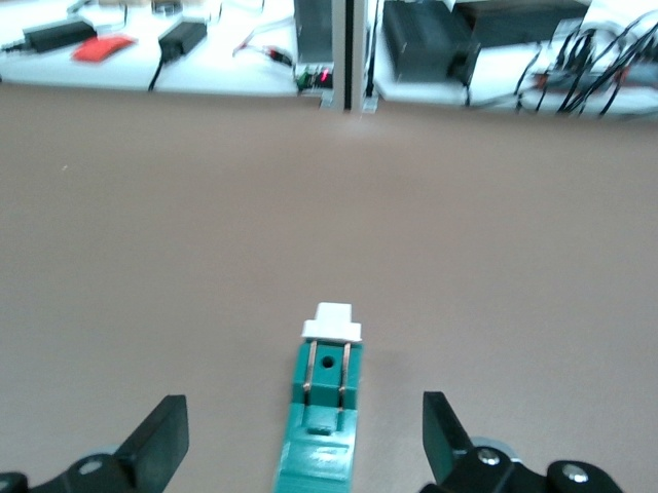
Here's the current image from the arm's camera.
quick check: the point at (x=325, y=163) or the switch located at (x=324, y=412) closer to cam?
The switch located at (x=324, y=412)
